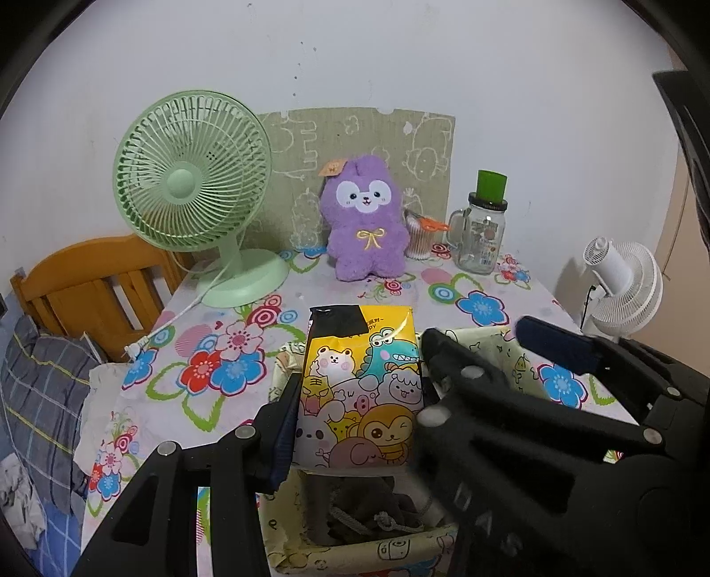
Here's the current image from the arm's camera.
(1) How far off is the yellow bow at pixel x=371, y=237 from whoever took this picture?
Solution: 414 mm
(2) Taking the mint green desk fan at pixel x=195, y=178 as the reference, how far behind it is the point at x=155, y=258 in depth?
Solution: 223 mm
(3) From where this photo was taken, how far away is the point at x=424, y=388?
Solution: 100 mm
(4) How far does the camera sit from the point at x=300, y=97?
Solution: 364 mm
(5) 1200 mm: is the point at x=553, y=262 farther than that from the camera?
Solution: no
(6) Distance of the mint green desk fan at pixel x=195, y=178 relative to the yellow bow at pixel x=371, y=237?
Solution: 269 mm
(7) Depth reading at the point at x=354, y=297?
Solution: 412 mm
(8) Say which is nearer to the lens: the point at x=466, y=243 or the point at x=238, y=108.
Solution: the point at x=238, y=108
